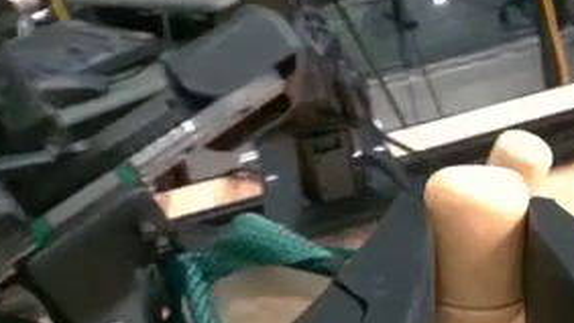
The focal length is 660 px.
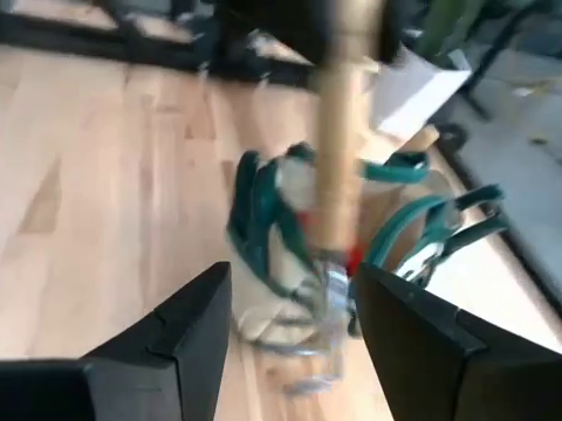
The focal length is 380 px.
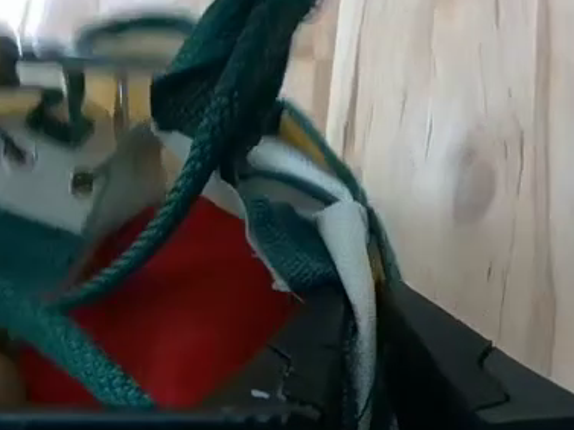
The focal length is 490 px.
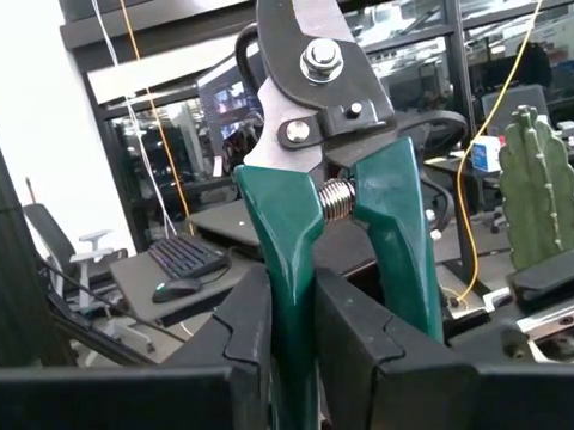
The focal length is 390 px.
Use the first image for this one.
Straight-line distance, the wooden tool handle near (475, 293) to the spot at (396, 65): 358.4 centimetres.
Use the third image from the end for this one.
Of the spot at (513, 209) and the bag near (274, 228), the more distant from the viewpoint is the spot at (513, 209).
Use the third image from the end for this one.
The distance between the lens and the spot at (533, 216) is 227.7 centimetres.
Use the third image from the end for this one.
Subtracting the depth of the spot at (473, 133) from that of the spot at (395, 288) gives -270.7 centimetres.
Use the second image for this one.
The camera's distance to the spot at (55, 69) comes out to 53.3 centimetres.
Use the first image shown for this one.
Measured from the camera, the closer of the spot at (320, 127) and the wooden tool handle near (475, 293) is the wooden tool handle near (475, 293).
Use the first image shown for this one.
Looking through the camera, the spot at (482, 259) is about 9.2 centimetres away.
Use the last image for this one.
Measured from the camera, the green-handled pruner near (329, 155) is 10.6 centimetres away.
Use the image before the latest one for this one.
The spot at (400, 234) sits 20.2 centimetres from the camera.
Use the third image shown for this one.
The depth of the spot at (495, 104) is 20.5 centimetres.
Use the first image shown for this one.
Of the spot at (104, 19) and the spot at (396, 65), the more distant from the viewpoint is the spot at (396, 65).
